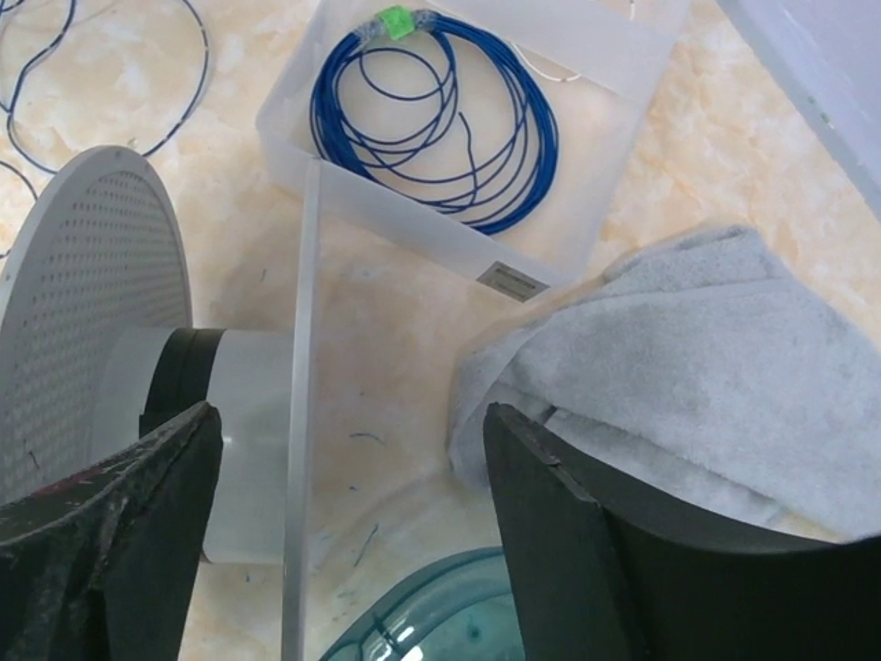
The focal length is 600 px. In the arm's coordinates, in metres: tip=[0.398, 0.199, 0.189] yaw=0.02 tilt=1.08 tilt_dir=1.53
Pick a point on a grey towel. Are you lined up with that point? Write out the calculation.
Grey towel: pixel (698, 375)
Going straight down, the gripper lands at: (324, 439)
Offset right in the picture ≈ 0.179 m
Offset up in the picture ≈ 0.030 m
Picture right, in the arm's axes = (cos(yaw), sin(yaw)) = (cos(0.02), sin(0.02)) = (1.000, 0.020)
Picture up, in the arm's axes = (-sin(yaw), cos(yaw)) = (-0.020, 1.000)
Move = offset right × picture right + offset up × picture up = 0.179 × (1.000, 0.020) + 0.030 × (-0.020, 1.000) = (0.178, 0.034) m
Goal = tip + move = (0.398, 0.199) + (0.178, 0.034) = (0.576, 0.233) m
Length of the move = √(0.178² + 0.034²) = 0.181 m
Lined up (within 0.02 m)? 0.181 ≥ 0.02, so no
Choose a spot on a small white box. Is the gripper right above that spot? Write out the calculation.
Small white box: pixel (584, 35)
Going straight down, the gripper lands at: (324, 439)
Offset right in the picture ≈ 0.142 m
Offset up in the picture ≈ 0.229 m
Picture right, in the arm's axes = (cos(yaw), sin(yaw)) = (cos(0.02), sin(0.02)) = (1.000, 0.020)
Picture up, in the arm's axes = (-sin(yaw), cos(yaw)) = (-0.020, 1.000)
Move = offset right × picture right + offset up × picture up = 0.142 × (1.000, 0.020) + 0.229 × (-0.020, 1.000) = (0.137, 0.232) m
Goal = tip + move = (0.398, 0.199) + (0.137, 0.232) = (0.535, 0.431) m
Length of the move = √(0.137² + 0.232²) = 0.269 m
Lined up (within 0.02 m)? 0.269 ≥ 0.02, so no
